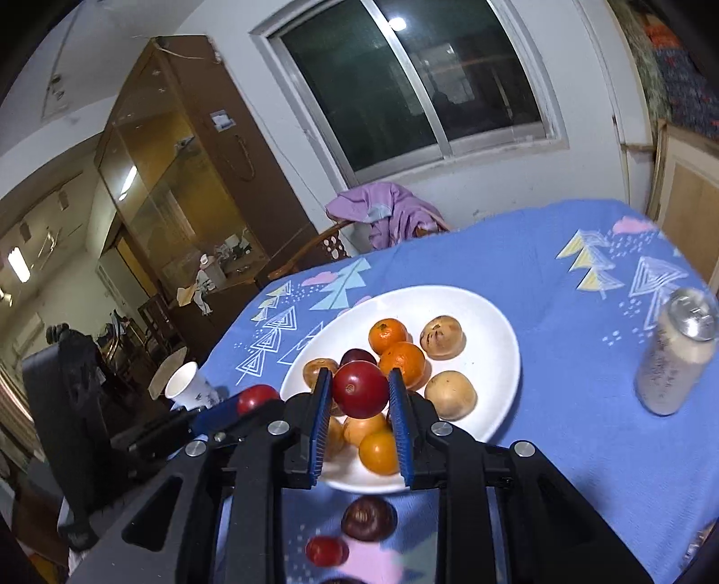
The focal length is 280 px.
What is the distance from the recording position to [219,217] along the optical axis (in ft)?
3.85

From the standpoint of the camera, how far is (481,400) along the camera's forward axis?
0.22 m

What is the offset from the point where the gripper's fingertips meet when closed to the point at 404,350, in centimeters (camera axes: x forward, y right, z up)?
(12.8, 3.9, -0.5)

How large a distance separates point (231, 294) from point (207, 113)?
88.5 cm

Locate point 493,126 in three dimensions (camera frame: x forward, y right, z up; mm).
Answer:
(984, 615, 841)

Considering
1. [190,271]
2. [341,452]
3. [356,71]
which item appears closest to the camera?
[341,452]

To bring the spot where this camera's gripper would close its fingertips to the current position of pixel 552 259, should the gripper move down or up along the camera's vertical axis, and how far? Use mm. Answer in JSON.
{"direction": "up", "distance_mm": 101}

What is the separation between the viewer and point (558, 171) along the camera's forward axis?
0.89 m

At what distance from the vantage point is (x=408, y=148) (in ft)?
4.01

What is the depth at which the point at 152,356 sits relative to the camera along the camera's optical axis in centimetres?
173.7

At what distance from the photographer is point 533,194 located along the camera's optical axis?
1.01 m

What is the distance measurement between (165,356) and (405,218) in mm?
1997

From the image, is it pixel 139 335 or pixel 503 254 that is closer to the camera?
pixel 503 254

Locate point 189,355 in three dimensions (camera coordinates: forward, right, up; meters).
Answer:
(1.636, -1.189, -0.337)

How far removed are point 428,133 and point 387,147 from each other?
0.23 m

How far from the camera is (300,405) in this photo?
0.10 meters

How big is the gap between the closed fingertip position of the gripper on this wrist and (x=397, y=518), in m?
0.14

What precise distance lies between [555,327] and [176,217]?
1.70m

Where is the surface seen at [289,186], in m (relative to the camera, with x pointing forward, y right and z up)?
(1.365, -0.388, 0.651)

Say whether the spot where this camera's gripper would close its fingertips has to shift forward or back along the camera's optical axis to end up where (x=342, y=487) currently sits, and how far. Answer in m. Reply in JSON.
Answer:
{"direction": "forward", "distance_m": 0.050}

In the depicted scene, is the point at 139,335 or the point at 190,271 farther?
the point at 139,335

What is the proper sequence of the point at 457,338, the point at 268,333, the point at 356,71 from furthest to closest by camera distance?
the point at 356,71
the point at 268,333
the point at 457,338

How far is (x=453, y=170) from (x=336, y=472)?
124.1cm

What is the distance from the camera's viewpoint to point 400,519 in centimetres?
17.2

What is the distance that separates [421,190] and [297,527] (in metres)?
1.31

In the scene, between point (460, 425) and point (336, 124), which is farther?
point (336, 124)

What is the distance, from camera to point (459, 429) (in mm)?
78
